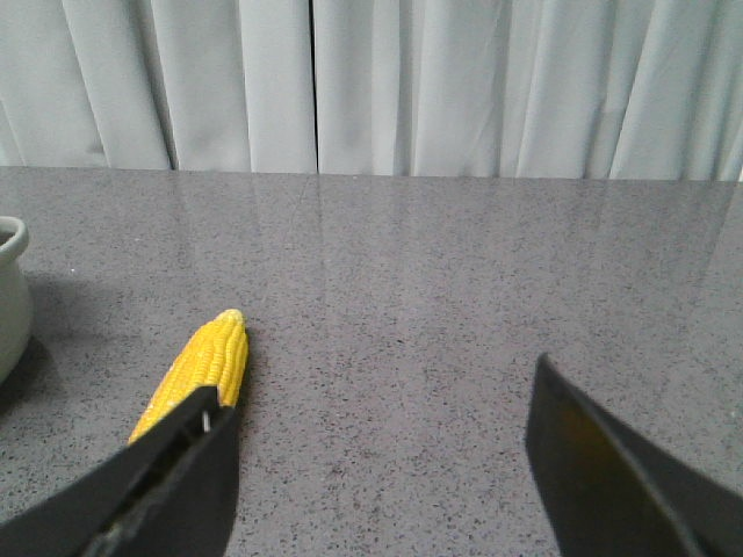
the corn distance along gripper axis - 23.2 centimeters
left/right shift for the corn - left 10.7 centimeters
